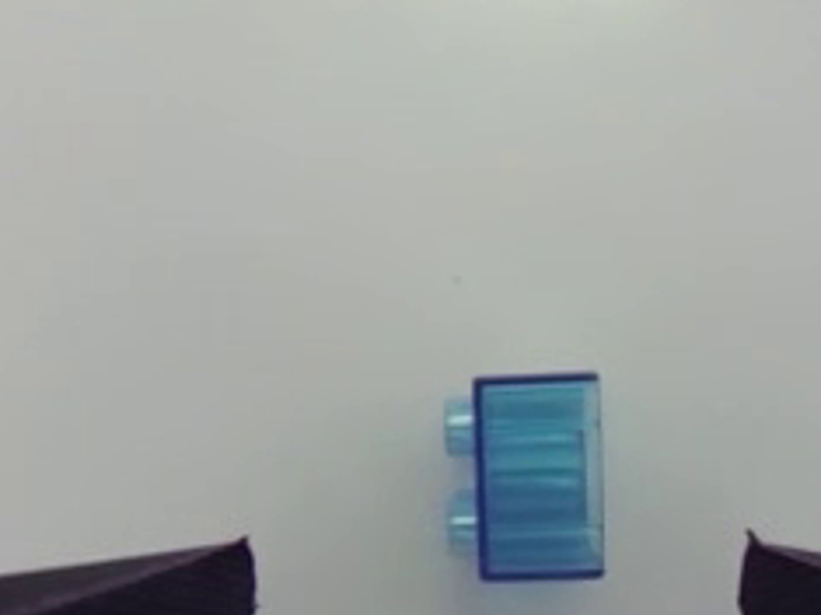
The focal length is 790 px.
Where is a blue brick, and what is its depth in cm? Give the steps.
Position in the image: (543, 473)
Edge pixels: (521, 379), (528, 578)
Size in the image = √((528 − 521)² + (578 − 379)²) = 199 px
True size ≈ 3.0 cm
Distance = focal length × true size ÷ size in the image = 790 × 3.0 ÷ 199 = 11.9 cm
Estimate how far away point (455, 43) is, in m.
0.156
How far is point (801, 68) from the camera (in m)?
0.154
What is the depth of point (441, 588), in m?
0.147
